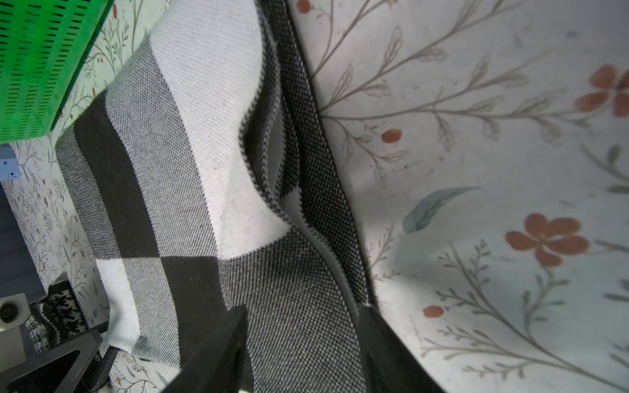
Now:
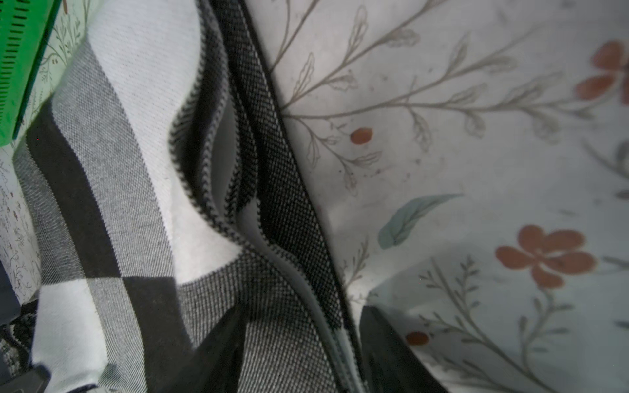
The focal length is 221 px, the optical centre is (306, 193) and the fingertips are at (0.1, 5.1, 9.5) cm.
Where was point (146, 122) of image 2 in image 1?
[198, 119]
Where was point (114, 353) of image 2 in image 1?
[146, 327]
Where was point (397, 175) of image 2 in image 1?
[422, 170]
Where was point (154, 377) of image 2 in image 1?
[187, 347]
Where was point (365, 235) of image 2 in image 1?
[391, 221]
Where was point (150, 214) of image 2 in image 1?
[194, 199]
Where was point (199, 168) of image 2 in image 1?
[257, 160]
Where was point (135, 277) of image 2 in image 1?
[174, 257]
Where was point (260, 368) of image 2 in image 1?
[292, 336]
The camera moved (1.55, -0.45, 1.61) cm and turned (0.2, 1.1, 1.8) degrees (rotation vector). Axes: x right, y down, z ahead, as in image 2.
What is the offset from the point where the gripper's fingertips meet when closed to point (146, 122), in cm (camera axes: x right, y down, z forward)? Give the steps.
Same point in image 1: (198, 119)
Lens distortion: small
Corrected for the turn = (198, 119) rotated by (-0.2, -1.1, -1.8) degrees = (191, 123)
Shift in x = 191 - 146 = 45 px
Pixels from centre = 191 - 306 = -115 px
Depth = (focal length × move right - pixels from centre × move ahead) / shift = (221 × 1.55 - (-115) × 1.61) / 45 = (342.55 - (-185.15)) / 45 = 527.7 / 45 = 11.7 cm
Right of the camera ≈ -8.5 cm
Down from the camera ≈ -3.5 cm
From the fingertips = (right, down, depth) - fingertips = (-8.5, -3.5, 11.7) - (0.1, 5.1, 9.5) = (-8.6, -8.6, 2.2) cm
Would the fingertips close on that exact spot? no
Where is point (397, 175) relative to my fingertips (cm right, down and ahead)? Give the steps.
Same point in image 1: (422, 170)
Lens distortion: small
Corrected for the turn = (422, 170) rotated by (-0.2, -1.1, -1.8) degrees = (416, 167)
Shift in x = 416 - 397 = 19 px
Pixels from centre = 416 - 306 = 110 px
Depth = (focal length × move right - pixels from centre × move ahead) / shift = (221 × 1.55 - 110 × 1.61) / 19 = (342.55 - 177.1) / 19 = 165.45 / 19 = 8.7 cm
Right of the camera = (x - centre x) × depth / focal length = (397 - 306) × 8.7 / 221 = 3.6 cm
Down from the camera = (y - centre y) × depth / focal length = (175 - 193) × 8.7 / 221 = -0.7 cm
From the fingertips = (right, down, depth) - fingertips = (3.6, -0.7, 8.7) - (0.1, 5.1, 9.5) = (3.5, -5.8, -0.8) cm
Would the fingertips close on that exact spot? no
